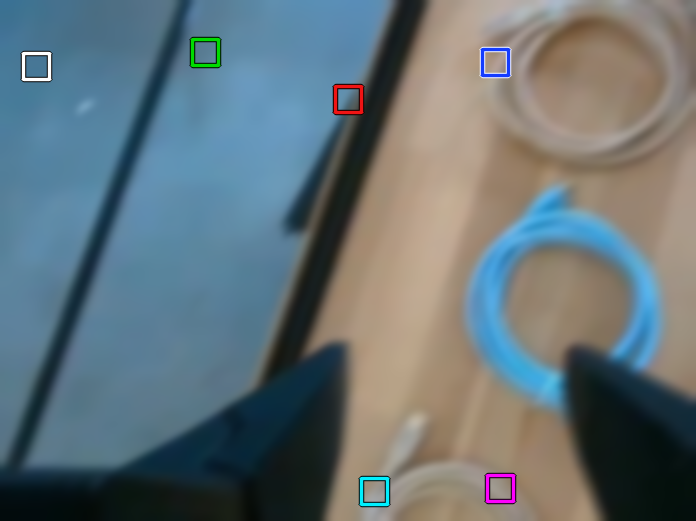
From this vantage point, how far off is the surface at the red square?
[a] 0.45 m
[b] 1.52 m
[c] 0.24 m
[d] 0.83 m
[b] 1.52 m

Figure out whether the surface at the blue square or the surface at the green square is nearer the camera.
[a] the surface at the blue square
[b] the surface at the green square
[a] the surface at the blue square

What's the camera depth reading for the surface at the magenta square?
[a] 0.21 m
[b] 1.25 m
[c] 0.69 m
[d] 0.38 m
[d] 0.38 m

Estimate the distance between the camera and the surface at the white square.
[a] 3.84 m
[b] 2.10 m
[b] 2.10 m

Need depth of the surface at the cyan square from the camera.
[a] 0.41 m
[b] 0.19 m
[a] 0.41 m

